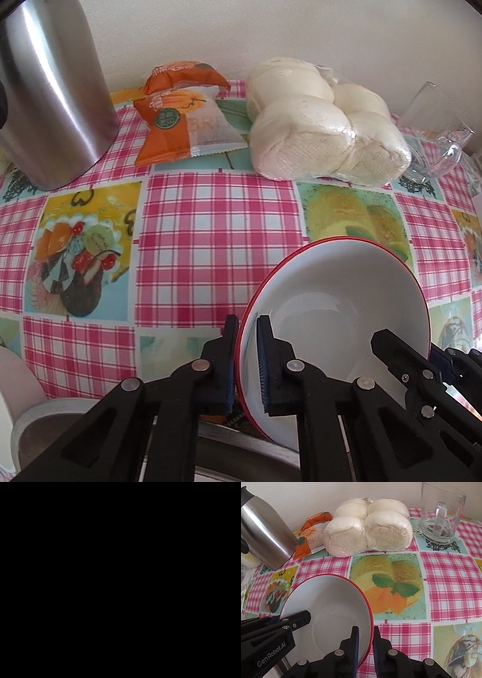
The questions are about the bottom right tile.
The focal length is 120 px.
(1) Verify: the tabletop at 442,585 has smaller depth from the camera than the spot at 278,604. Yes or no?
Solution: Yes.
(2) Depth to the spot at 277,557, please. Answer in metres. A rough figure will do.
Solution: 0.26 m.
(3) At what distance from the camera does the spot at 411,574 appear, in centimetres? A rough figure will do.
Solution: 17 cm.
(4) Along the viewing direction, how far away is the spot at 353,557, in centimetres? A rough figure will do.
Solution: 22 cm.
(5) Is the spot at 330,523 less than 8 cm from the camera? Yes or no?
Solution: No.
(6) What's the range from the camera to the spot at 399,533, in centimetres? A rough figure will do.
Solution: 16 cm.
